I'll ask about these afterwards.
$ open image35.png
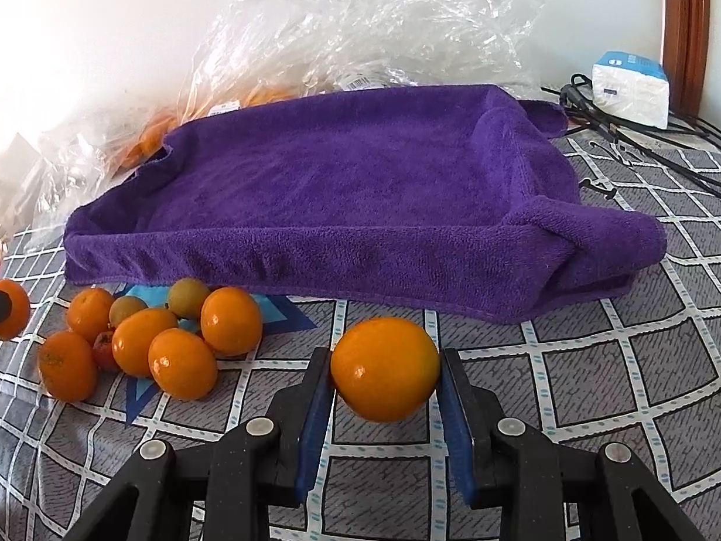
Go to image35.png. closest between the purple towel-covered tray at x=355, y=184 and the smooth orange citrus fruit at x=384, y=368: the smooth orange citrus fruit
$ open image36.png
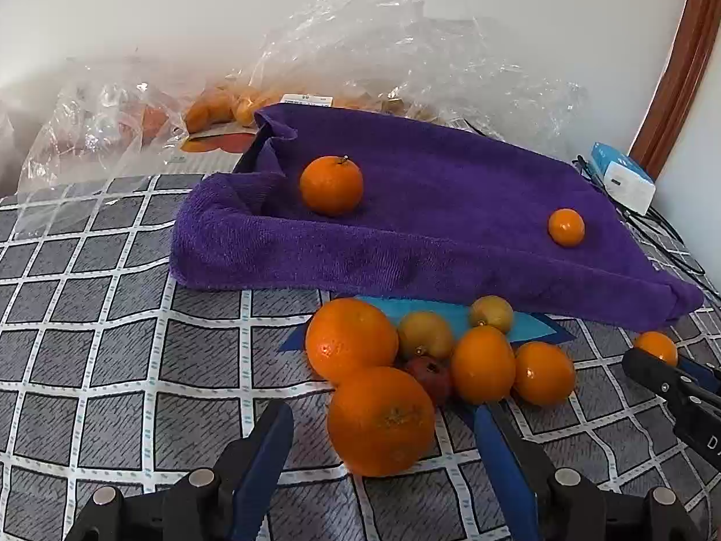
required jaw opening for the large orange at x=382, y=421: 38 mm
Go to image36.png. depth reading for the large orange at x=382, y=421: 113 mm
